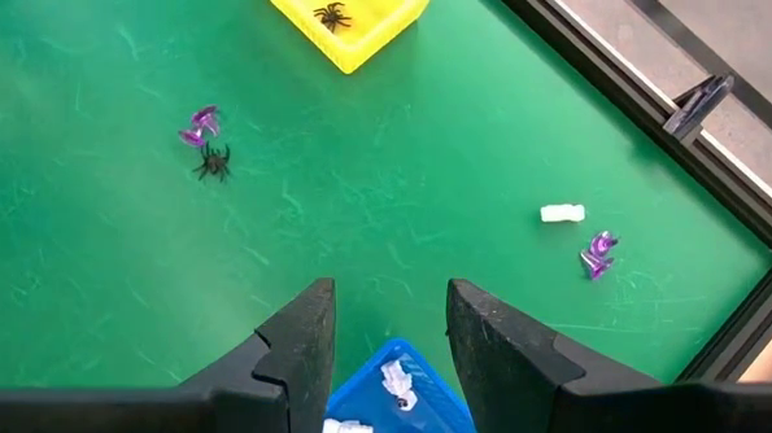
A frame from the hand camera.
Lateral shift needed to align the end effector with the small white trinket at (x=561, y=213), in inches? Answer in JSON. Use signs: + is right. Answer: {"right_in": 5.6}
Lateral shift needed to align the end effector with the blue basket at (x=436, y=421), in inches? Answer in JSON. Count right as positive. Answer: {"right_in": 1.7}
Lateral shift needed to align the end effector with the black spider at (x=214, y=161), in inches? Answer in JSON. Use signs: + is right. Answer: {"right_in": -5.0}
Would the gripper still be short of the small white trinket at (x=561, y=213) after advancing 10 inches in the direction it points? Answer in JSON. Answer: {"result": false}
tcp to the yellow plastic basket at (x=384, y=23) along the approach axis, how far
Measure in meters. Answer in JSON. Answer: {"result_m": 0.240}
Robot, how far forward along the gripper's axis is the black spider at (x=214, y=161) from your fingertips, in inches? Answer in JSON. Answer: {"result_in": 9.3}
